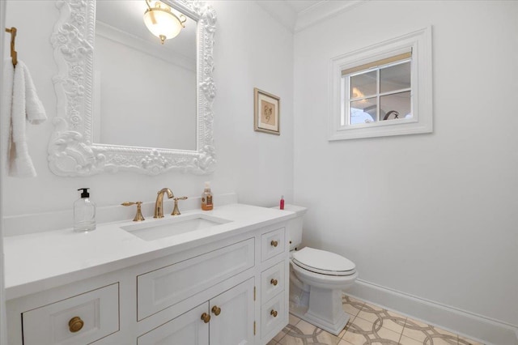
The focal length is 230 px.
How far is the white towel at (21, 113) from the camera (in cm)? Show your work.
Edge pixels: (23, 61), (22, 177)
Real size ~ 28.3 cm
Size in the image = sqrt((23 - 22)**2 + (177 - 61)**2) = 116 px
Depth = focal length * real size / size in the image = 230 * 28.3 / 116 = 56.1 cm
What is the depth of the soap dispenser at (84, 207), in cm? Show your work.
Edge pixels: (84, 187), (84, 231)
Real size ~ 19.3 cm
Size in the image = 231 - 187 = 44 px
Depth = focal length * real size / size in the image = 230 * 19.3 / 44 = 100.9 cm
